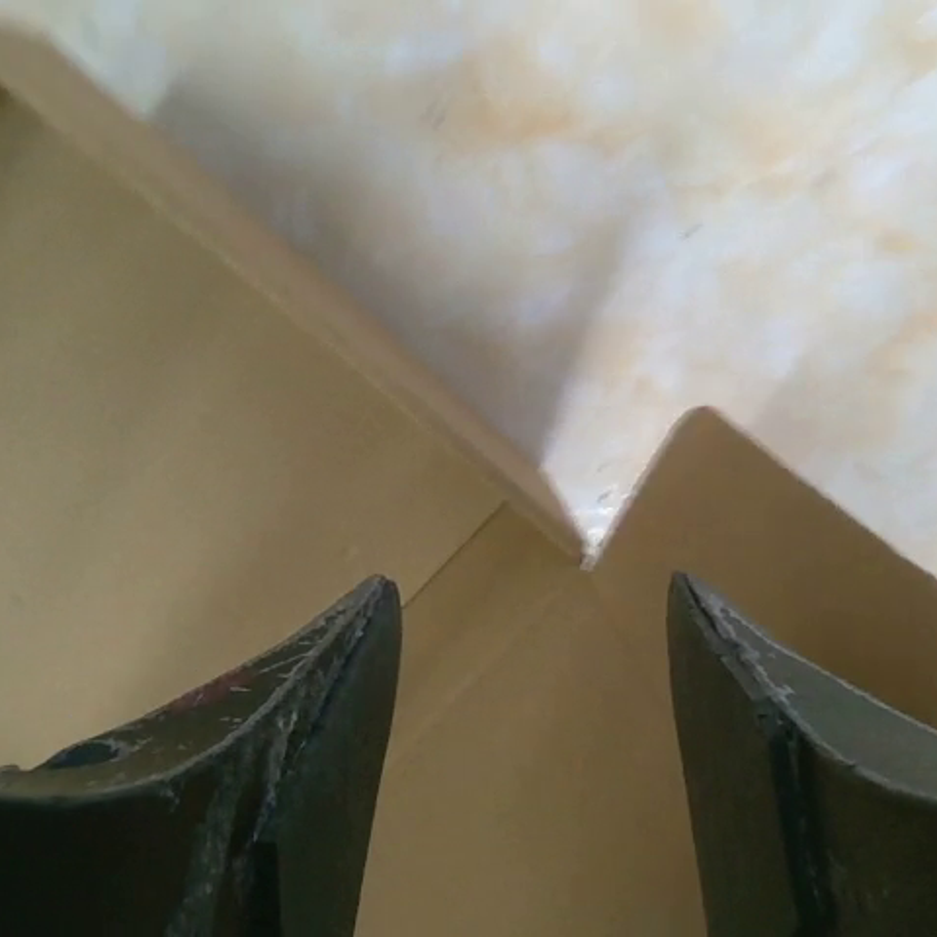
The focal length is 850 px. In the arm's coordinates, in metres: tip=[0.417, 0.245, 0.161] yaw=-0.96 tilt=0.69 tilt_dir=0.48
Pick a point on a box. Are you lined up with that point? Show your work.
Box: at (110, 438)
Where the gripper would land if lowered straight down: (500, 470)
Offset right in the image ≈ -0.122 m
Offset up in the image ≈ 0.009 m
Image right, in the arm's axes = (cos(yaw), sin(yaw)) = (cos(-0.96), sin(-0.96)) = (0.574, -0.819)
Image up, in the arm's axes = (-sin(yaw), cos(yaw)) = (0.819, 0.574)
Move = offset right · image right + offset up · image up = -0.122 · (0.574, -0.819) + 0.009 · (0.819, 0.574) = (-0.063, 0.105) m
New position = tip + move = (0.417, 0.245) + (-0.063, 0.105) = (0.354, 0.350) m
Distance to move = √((-0.063)² + 0.105²) = 0.122 m
Lined up (within 0.02 m)? 0.122 ≥ 0.02, so no
